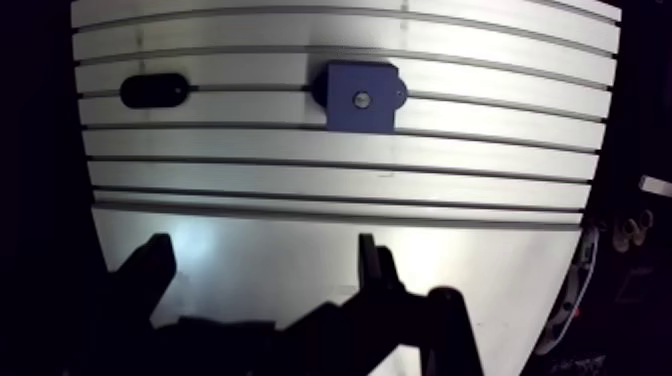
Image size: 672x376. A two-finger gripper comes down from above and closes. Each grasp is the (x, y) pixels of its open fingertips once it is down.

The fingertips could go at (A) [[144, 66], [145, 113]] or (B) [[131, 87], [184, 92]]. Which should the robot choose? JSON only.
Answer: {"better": "A", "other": "too_narrow"}

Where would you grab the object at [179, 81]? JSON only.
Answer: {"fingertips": [[154, 66], [154, 113]]}

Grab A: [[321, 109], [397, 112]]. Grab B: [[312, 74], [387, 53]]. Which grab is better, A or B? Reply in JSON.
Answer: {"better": "A", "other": "slips"}

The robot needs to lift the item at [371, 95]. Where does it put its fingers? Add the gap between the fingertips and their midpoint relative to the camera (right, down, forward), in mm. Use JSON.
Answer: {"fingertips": [[322, 93], [400, 96]], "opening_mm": 90, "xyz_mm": [34, -118, 426]}

